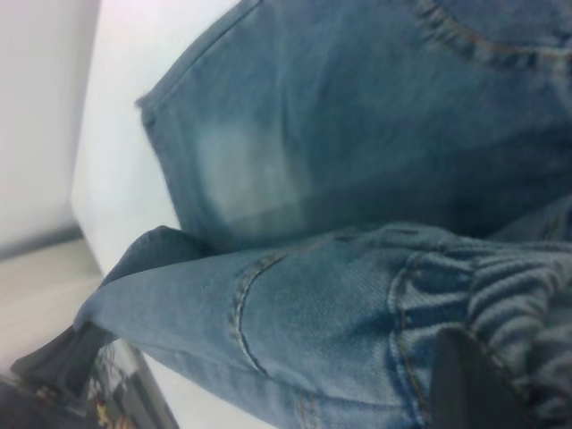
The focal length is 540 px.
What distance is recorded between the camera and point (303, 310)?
0.523ft

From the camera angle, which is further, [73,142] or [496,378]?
[73,142]

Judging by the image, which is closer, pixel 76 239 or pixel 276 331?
pixel 276 331

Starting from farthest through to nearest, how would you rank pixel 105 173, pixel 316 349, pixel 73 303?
pixel 73 303 → pixel 105 173 → pixel 316 349

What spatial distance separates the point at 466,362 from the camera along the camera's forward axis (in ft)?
0.344

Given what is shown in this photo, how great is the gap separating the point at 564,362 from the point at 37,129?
77.6 cm

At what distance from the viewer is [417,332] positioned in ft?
0.411

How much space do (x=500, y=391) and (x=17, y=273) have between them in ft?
3.479

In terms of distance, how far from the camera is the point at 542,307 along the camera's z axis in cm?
10.5

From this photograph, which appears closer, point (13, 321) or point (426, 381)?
point (426, 381)

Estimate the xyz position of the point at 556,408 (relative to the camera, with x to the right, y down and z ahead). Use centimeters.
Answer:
(5.3, 3.6, 10.5)

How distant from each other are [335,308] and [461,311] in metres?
0.041

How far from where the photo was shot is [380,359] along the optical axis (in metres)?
0.134

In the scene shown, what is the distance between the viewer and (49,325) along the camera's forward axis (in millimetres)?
1034

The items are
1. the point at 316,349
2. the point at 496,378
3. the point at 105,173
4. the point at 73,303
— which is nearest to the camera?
the point at 496,378

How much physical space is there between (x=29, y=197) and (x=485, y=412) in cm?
93.9

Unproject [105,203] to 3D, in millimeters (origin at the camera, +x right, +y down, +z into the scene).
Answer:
(-258, -24, 806)

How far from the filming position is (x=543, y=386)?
10.8cm

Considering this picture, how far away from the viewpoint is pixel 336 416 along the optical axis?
15.4cm

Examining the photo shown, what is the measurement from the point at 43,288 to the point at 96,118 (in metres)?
0.468

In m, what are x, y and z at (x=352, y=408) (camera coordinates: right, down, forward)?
(0.019, 0.051, 0.148)

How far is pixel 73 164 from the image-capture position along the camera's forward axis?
0.886m
